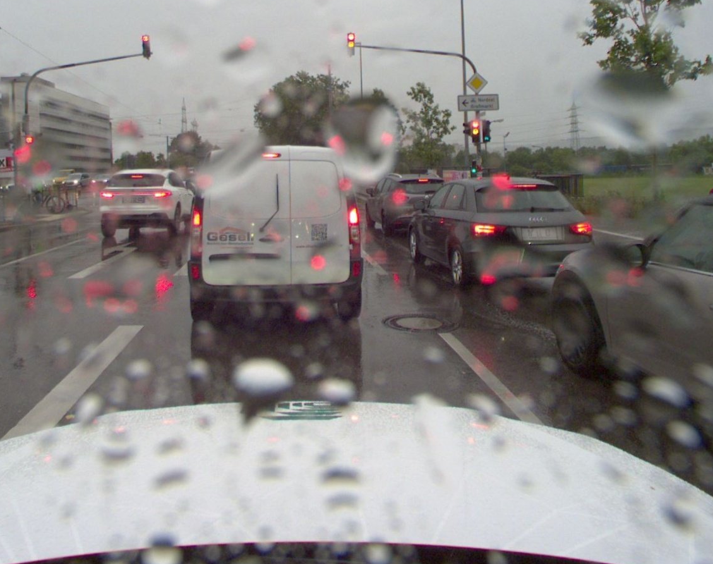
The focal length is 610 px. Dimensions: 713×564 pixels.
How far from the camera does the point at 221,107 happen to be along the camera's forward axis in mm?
5594

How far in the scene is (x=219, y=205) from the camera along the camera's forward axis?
227 inches

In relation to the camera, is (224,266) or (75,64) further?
(75,64)

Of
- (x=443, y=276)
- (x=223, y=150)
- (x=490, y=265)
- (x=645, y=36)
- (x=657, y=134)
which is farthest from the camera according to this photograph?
(x=657, y=134)

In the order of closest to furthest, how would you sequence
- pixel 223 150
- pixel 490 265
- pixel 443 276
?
pixel 223 150 < pixel 490 265 < pixel 443 276

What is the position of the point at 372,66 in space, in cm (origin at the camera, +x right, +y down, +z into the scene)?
(60, -814, 2282)

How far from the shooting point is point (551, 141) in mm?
22823

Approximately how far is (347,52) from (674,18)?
10.3m

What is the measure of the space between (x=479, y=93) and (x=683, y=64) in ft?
25.9

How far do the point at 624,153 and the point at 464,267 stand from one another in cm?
1706

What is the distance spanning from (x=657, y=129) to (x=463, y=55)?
13765 mm

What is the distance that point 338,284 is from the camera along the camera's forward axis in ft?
19.5

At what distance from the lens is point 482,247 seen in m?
7.59

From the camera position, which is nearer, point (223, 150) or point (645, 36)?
point (223, 150)

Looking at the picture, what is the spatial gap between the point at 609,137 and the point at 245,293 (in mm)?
19814

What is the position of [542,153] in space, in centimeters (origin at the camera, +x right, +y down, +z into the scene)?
(673, -470, 2298)

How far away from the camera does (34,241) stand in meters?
22.3

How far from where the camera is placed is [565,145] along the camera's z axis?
2278cm

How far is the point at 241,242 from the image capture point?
581cm

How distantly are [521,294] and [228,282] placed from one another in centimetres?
363

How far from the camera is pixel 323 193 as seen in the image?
19.3ft

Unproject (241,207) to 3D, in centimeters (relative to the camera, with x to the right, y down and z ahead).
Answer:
(-112, -70, 578)

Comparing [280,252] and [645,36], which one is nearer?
[280,252]
